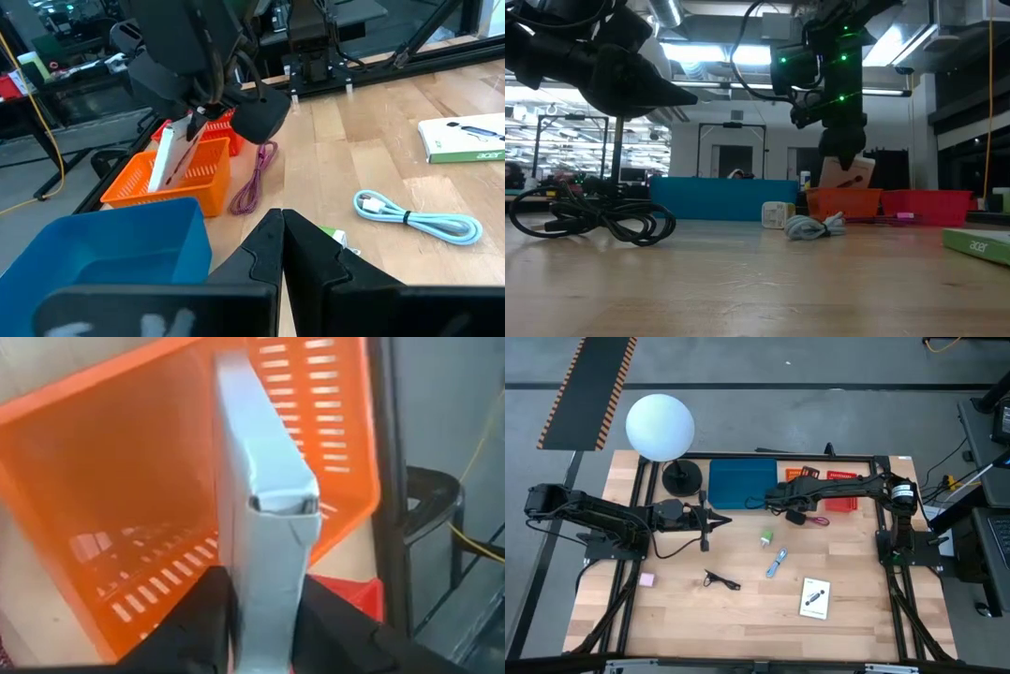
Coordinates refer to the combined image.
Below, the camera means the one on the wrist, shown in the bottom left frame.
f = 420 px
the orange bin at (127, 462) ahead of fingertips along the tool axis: 3.3 inches
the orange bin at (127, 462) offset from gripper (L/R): 2.0 inches left
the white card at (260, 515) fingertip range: 1.8 inches
